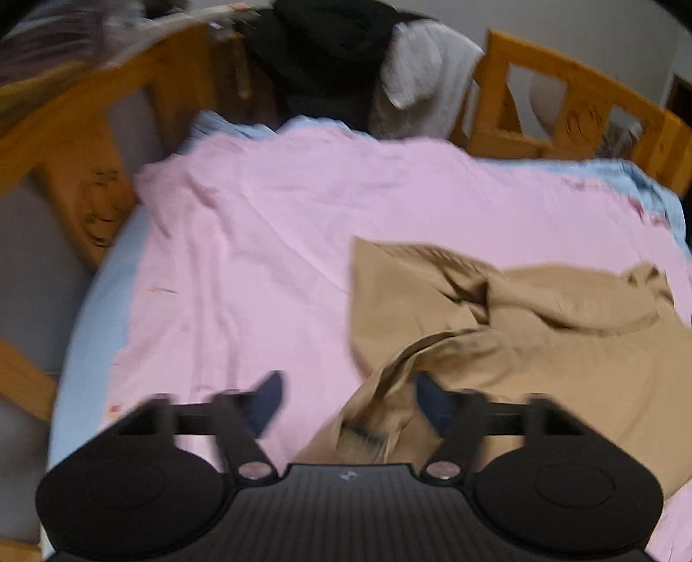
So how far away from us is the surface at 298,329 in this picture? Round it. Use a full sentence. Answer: The surface at 298,329 lies at roughly 10 inches from the camera.
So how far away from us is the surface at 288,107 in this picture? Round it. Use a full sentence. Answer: The surface at 288,107 lies at roughly 29 inches from the camera.
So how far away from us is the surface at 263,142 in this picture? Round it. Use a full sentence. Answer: The surface at 263,142 lies at roughly 17 inches from the camera.
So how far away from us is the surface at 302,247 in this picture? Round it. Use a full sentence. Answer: The surface at 302,247 lies at roughly 12 inches from the camera.
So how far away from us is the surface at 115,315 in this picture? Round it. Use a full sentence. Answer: The surface at 115,315 lies at roughly 10 inches from the camera.
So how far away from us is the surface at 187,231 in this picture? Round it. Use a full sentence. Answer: The surface at 187,231 lies at roughly 13 inches from the camera.
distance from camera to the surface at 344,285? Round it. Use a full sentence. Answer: The picture puts the surface at 344,285 at a depth of 11 inches.
